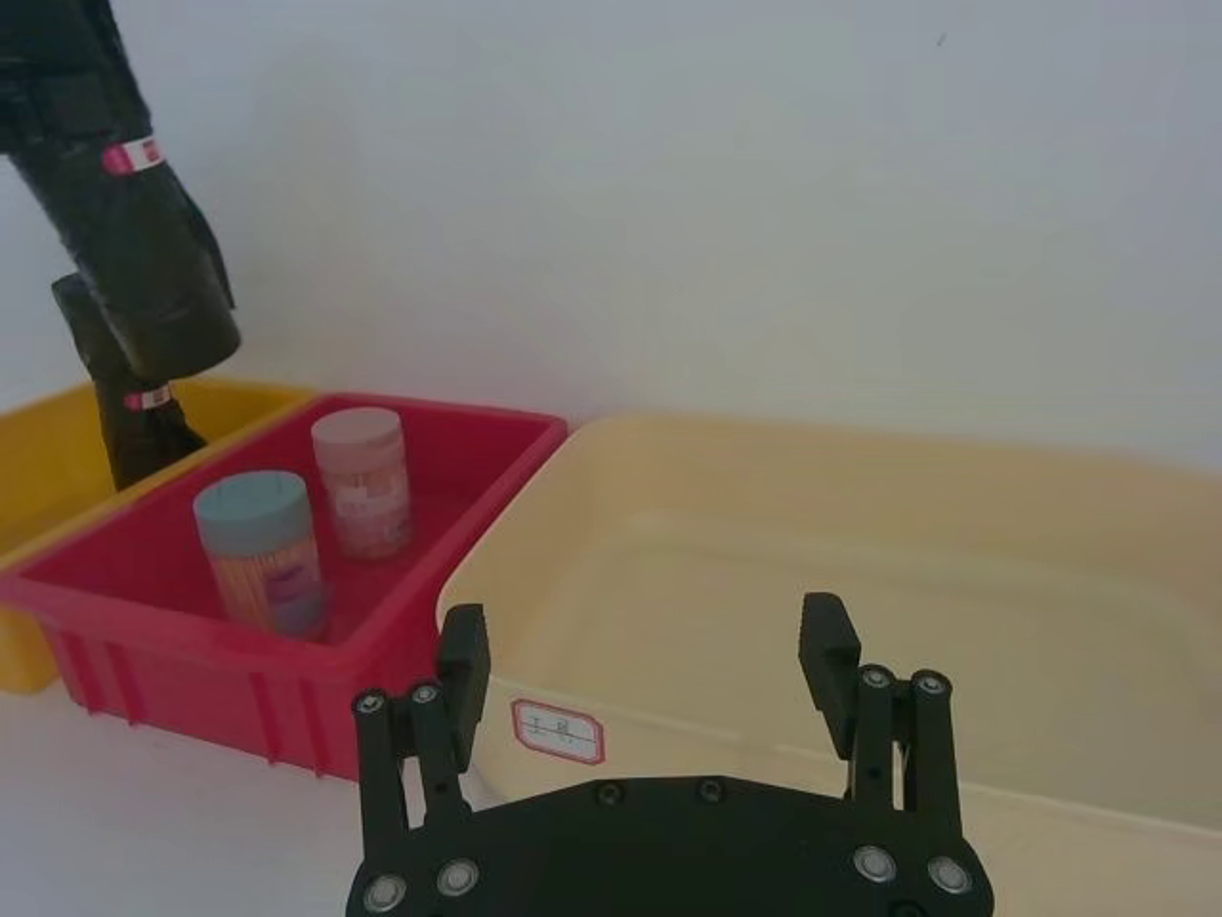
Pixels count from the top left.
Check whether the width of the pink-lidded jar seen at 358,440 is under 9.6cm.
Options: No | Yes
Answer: Yes
